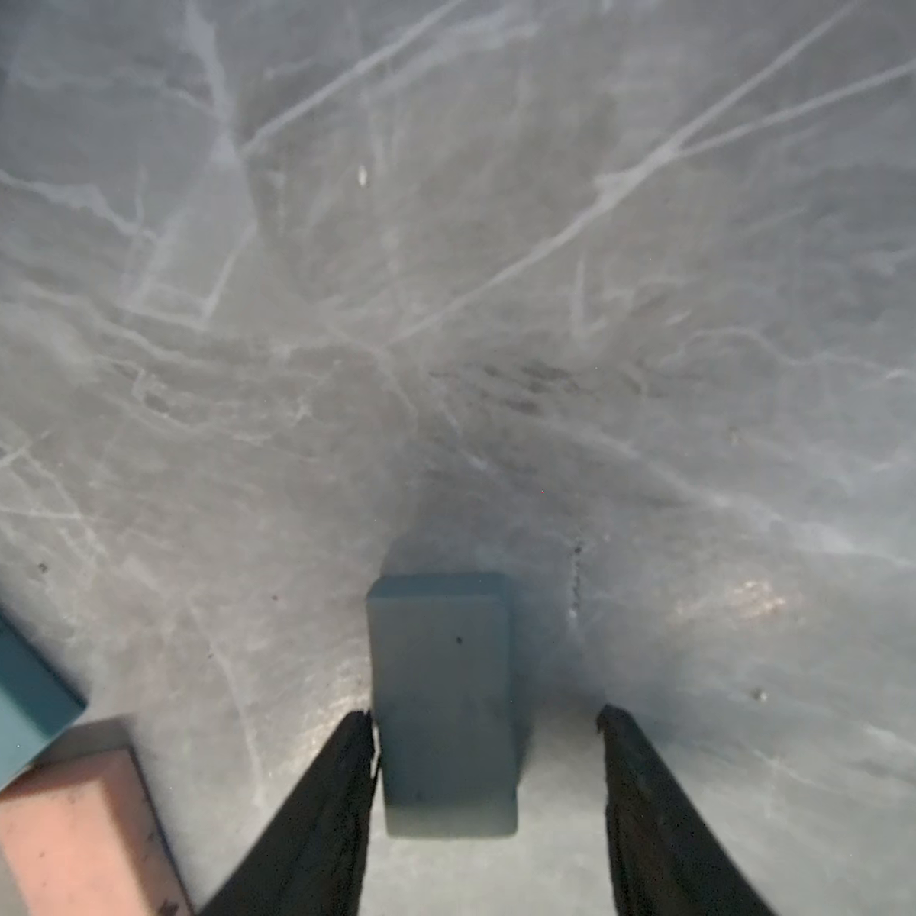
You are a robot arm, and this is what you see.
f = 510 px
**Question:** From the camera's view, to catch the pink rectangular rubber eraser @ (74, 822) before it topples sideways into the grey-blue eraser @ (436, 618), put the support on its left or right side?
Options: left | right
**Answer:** right

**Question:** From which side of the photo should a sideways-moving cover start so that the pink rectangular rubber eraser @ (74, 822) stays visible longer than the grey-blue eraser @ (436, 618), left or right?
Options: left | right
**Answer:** right

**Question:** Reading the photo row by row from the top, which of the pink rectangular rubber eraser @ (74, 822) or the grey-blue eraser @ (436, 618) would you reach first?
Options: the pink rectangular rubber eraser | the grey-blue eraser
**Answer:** the grey-blue eraser

